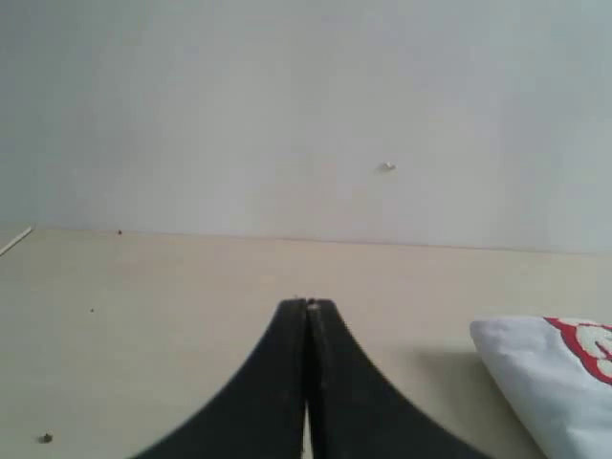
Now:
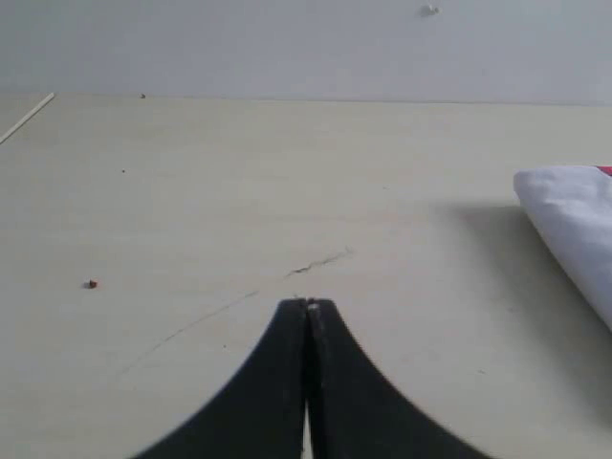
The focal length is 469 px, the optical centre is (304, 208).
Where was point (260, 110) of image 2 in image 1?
[233, 247]
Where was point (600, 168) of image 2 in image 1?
[547, 320]
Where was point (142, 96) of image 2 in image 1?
[119, 232]
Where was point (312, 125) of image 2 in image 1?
[282, 264]
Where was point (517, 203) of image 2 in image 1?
[474, 349]
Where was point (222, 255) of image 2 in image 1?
[185, 405]
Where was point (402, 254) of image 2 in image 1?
hidden
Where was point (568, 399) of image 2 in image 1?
out of view
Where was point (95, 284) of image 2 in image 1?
[50, 438]
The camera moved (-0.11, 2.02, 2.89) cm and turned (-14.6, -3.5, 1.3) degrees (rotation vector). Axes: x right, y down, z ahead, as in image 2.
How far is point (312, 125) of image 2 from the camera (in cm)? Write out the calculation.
Match in image 1: (282, 264)
Lens distortion: small
Corrected for the turn = (282, 264) rotated by (14.6, 3.5, -1.3) degrees = (311, 144)
Parallax in y = 144 - 125 = 19 px
Pixels from centre = 144 - 208 = -64 px
Depth = (focal length · move down - pixels from centre · move ahead) / parallax = (469 · 2.02 - (-64) · 2.89) / 19 = (947.38 - (-184.96)) / 19 = 1132.34 / 19 = 59.6 cm
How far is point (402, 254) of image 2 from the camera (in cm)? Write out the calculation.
Match in image 1: hidden, so can't triangulate
Depth by eye ≈ 40.0 cm
